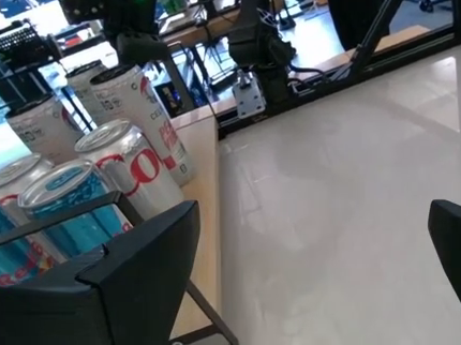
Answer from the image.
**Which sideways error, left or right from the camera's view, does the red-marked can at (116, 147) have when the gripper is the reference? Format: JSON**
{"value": "left"}

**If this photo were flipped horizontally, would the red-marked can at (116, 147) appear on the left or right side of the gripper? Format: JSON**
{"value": "right"}

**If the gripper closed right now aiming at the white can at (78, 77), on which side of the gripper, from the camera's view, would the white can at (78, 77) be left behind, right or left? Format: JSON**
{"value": "left"}

